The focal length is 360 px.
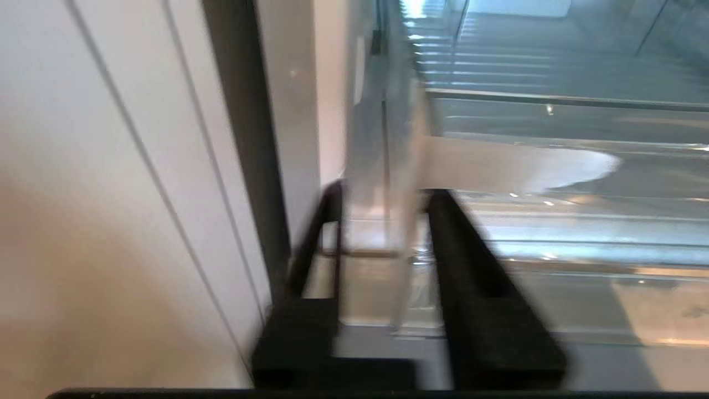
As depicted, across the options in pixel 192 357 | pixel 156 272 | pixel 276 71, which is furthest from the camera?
pixel 192 357

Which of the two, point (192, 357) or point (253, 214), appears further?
point (192, 357)

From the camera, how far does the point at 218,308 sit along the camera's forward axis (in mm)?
473

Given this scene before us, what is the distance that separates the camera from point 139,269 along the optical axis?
0.41m

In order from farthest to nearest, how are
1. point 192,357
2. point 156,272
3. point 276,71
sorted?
1. point 192,357
2. point 156,272
3. point 276,71

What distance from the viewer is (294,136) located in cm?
25.0

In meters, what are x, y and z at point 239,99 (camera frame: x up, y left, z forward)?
(0.072, 0.085, 0.266)

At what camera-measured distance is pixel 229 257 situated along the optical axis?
1.284 feet

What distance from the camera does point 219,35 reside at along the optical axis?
230 mm

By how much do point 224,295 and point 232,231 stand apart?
13.0cm

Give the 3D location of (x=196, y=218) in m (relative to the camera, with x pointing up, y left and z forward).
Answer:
(-0.020, 0.151, 0.346)

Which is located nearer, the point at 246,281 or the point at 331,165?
the point at 331,165

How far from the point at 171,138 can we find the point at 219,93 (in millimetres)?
61

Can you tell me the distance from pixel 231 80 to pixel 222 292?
285 mm

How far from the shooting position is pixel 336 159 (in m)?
0.26

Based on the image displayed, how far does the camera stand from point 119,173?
0.30 metres

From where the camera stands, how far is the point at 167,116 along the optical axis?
26.4 cm

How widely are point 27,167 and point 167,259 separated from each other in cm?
14.9

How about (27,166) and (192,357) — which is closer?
(27,166)

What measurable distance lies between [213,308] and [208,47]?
0.36 metres

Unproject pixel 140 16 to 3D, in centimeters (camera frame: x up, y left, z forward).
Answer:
(10.7, 12.7, 21.5)

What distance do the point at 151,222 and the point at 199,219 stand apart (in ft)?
0.16

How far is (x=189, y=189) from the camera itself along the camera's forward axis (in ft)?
1.05
